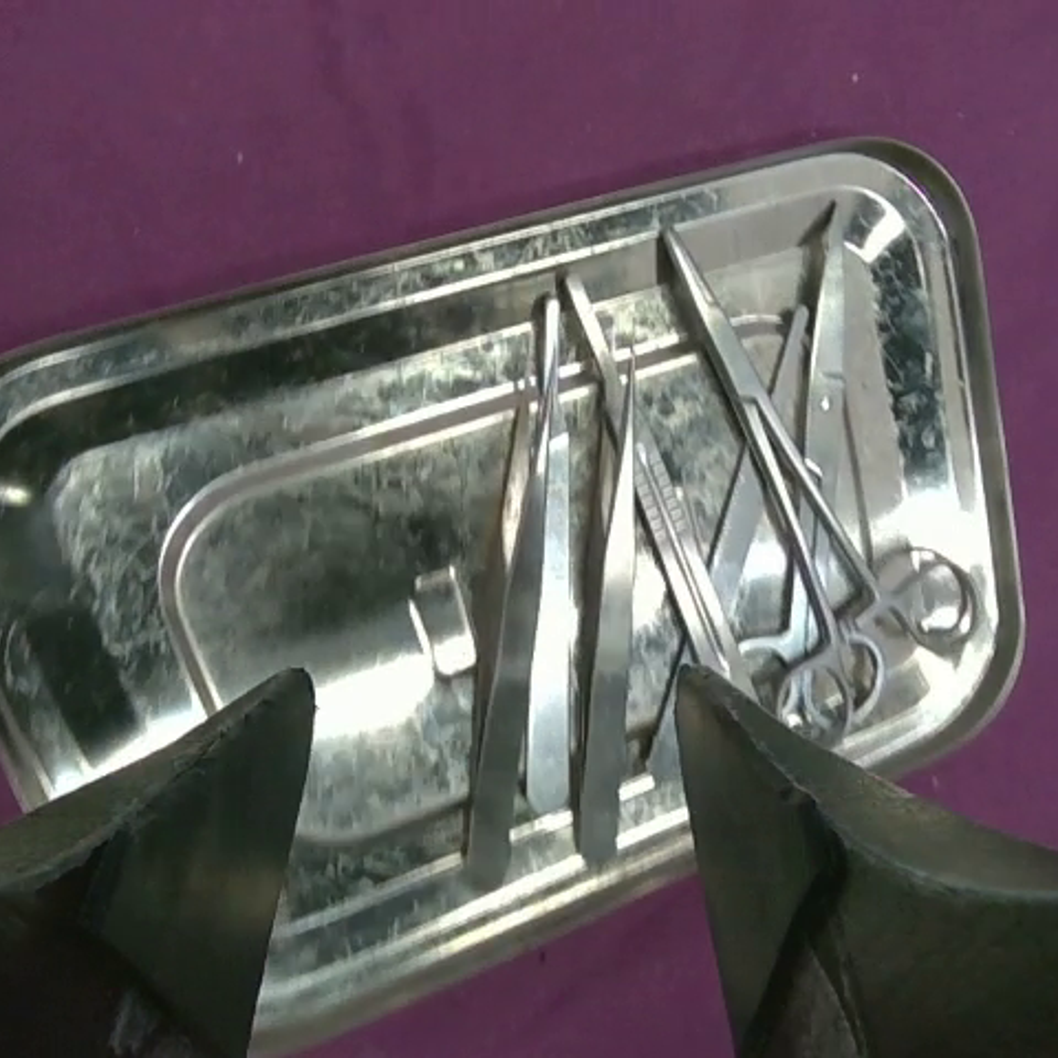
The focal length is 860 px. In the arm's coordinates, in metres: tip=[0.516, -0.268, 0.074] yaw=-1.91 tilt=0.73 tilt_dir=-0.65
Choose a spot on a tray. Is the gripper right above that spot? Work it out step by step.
Tray: pixel (179, 505)
Going straight down, the gripper lands at: (442, 604)
Gap right in the image ≈ -0.055 m
Gap up in the image ≈ 0.025 m
Image right, in the arm's axes = (cos(yaw), sin(yaw)) = (cos(-1.91), sin(-1.91)) = (-0.333, -0.943)
Image up, in the arm's axes = (-sin(yaw), cos(yaw)) = (0.943, -0.333)
Move = gap right × image right + gap up × image up = -0.055 × (-0.333, -0.943) + 0.025 × (0.943, -0.333) = (0.042, 0.044) m
New position = tip + move = (0.516, -0.268) + (0.042, 0.044) = (0.558, -0.224) m
Distance to move = √(0.042² + 0.044²) = 0.061 m
Lined up (within 0.02 m)? 0.061 ≥ 0.02, so no
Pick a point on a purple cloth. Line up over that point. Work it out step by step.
Purple cloth: pixel (47, 166)
Going straight down, the gripper lands at: (442, 604)
Gap right in the image ≈ -0.076 m
Gap up in the image ≈ 0.093 m
Image right, in the arm's axes = (cos(yaw), sin(yaw)) = (cos(-1.91), sin(-1.91)) = (-0.333, -0.943)
Image up, in the arm's axes = (-sin(yaw), cos(yaw)) = (0.943, -0.333)
Move = gap right × image right + gap up × image up = -0.076 × (-0.333, -0.943) + 0.093 × (0.943, -0.333) = (0.113, 0.041) m
New position = tip + move = (0.516, -0.268) + (0.113, 0.041) = (0.629, -0.227) m
Distance to move = √(0.113² + 0.041²) = 0.120 m
Already lined up (within 0.02 m)? 0.120 ≥ 0.02, so no
